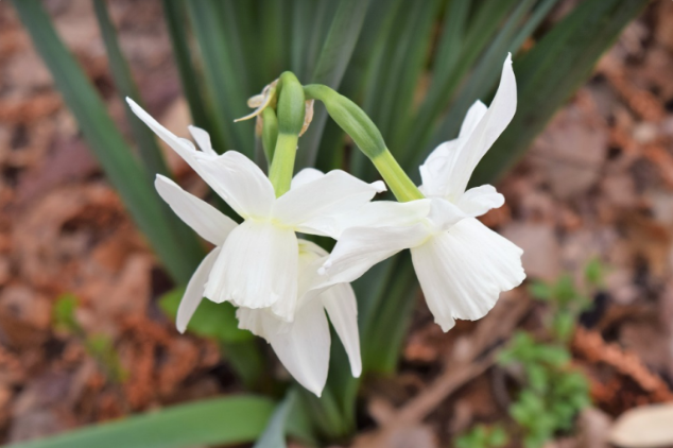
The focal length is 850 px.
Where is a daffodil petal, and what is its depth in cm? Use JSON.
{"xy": [485, 131], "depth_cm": 17.6}
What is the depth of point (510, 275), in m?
0.178
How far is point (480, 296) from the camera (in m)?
0.177
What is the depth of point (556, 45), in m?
0.241
